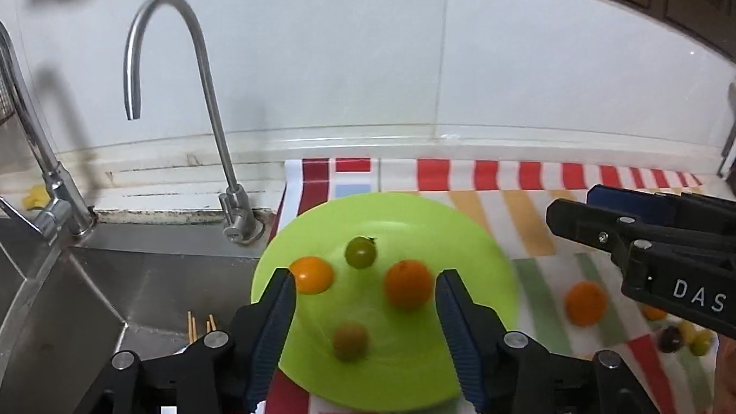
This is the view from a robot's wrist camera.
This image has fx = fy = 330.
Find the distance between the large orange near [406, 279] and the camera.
24.5 centimetres

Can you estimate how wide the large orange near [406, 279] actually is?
3.9 centimetres

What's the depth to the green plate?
21.4 centimetres

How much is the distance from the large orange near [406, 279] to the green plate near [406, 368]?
6.7 centimetres

